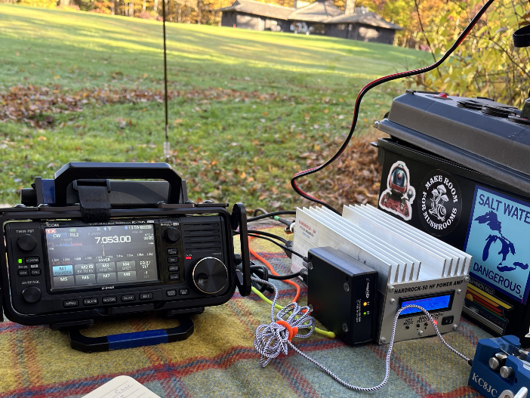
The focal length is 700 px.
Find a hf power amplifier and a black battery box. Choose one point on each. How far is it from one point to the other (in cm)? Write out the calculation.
Hf power amplifier: at (393, 265), depth ≈ 59.5 cm
Black battery box: at (525, 208), depth ≈ 61.6 cm
Gap in the image plane ≈ 12.9 cm
Depth gap = 61.6 − 59.5 = 2.1 cm
Total distance = √(gap in the image plane² + depth gap²) = √(12.9² + 2.1²) = 13.1 cm
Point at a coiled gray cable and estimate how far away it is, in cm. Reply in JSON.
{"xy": [303, 321], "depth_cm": 64.7}
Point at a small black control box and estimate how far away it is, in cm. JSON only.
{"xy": [343, 294], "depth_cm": 61.3}
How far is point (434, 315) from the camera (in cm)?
64.6
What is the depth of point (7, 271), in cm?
55.4
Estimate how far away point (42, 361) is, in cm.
57.0
